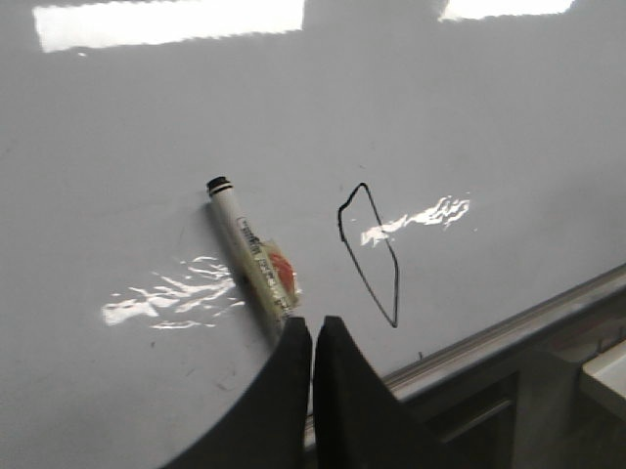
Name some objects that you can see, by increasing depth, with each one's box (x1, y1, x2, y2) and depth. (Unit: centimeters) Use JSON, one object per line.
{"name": "white marker", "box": [207, 177, 297, 331], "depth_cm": 28.4}
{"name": "black rubber band", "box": [337, 183, 399, 328], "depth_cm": 33.7}

